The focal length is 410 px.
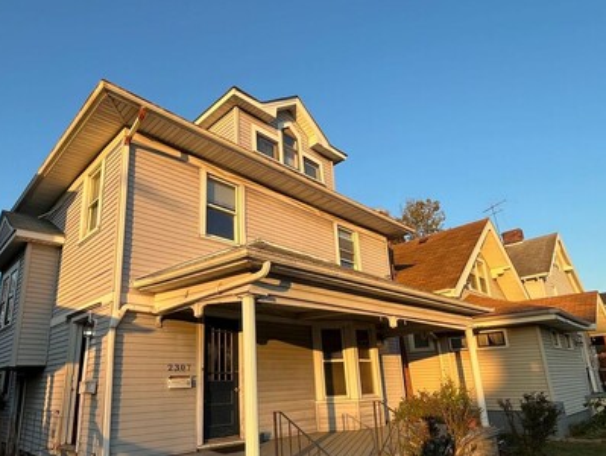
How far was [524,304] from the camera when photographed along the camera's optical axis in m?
13.8

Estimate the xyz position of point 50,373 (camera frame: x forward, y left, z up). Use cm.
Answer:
(764, 514, -295)

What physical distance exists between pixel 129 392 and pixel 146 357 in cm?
59

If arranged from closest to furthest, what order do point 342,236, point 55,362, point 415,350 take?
point 55,362 < point 342,236 < point 415,350

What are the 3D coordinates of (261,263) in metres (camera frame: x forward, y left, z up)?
(5.12, 0.53, -0.46)

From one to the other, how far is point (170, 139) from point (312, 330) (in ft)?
17.3

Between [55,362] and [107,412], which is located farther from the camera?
[55,362]

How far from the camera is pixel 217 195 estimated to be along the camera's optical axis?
8.58 meters

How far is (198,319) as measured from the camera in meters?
7.24

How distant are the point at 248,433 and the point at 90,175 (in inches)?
248

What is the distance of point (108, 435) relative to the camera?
17.7 feet

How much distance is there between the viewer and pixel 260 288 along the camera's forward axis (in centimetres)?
523

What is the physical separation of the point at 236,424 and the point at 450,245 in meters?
11.3

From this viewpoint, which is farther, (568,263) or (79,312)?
(568,263)

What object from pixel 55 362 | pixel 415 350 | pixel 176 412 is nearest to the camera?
pixel 176 412

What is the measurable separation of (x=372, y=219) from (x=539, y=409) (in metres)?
6.12

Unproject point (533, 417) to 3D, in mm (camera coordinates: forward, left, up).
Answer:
(9371, -5148, -4291)

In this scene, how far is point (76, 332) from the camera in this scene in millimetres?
7220

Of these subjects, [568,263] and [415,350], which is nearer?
[415,350]

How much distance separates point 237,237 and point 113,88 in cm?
354

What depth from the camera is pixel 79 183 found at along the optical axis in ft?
28.4

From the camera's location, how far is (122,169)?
22.9 feet

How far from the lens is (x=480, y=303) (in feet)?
47.1
